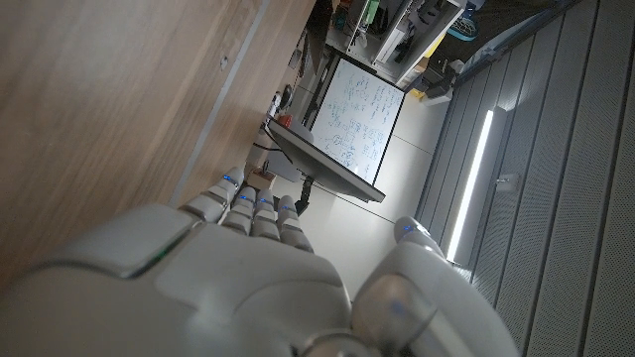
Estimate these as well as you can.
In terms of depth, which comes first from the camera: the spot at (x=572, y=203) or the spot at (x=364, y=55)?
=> the spot at (x=572, y=203)
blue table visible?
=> no
